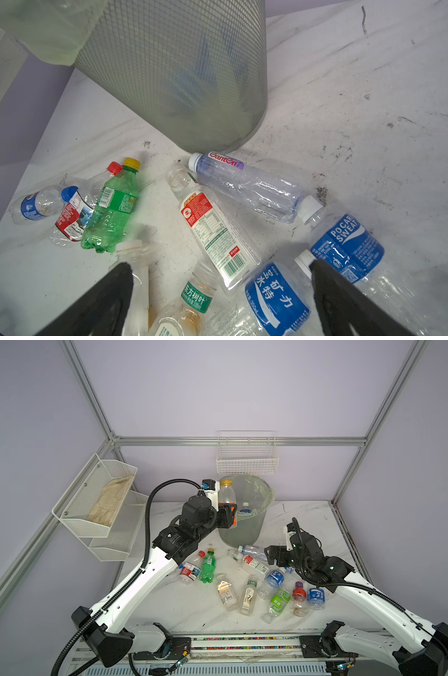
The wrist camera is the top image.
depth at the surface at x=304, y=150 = 31 cm.
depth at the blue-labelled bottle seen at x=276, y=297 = 20 cm.
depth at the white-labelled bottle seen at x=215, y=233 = 24 cm.
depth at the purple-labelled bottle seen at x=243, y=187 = 27 cm.
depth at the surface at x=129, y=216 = 35 cm.
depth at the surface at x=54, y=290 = 37 cm.
